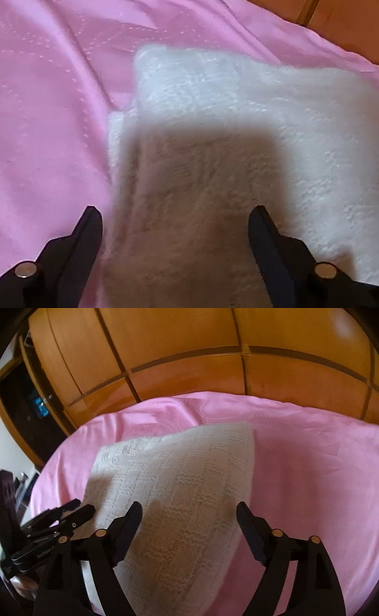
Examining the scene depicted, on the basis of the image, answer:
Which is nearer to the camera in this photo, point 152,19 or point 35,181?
point 35,181

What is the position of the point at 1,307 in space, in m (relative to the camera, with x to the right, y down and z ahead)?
(-0.047, 0.040, 0.058)

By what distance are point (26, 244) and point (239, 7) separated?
372 mm

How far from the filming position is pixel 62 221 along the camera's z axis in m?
0.163

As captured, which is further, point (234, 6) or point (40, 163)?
point (234, 6)

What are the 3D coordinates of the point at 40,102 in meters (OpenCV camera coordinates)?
(-0.114, -0.039, 0.205)

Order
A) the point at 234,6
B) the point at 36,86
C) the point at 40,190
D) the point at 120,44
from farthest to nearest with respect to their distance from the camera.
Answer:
the point at 234,6
the point at 120,44
the point at 36,86
the point at 40,190

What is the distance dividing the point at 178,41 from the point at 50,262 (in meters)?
0.261

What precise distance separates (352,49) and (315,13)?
10.5 cm

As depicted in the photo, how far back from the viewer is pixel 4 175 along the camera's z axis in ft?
0.547

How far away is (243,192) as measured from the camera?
139 millimetres

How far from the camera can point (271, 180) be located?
0.144 meters

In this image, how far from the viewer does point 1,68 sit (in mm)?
214

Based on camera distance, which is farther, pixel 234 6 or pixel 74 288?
pixel 234 6

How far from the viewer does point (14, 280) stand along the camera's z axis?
0.225 ft

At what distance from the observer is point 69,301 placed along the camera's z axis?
73 millimetres

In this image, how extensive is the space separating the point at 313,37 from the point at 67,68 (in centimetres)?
35.3

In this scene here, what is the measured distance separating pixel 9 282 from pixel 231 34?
32.3 cm

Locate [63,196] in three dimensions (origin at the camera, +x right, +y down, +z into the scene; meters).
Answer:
(-0.077, 0.027, 0.172)

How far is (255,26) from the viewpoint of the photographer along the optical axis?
359mm

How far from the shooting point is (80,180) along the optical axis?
0.180 m

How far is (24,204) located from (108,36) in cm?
18.4

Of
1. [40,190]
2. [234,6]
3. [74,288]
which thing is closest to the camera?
[74,288]
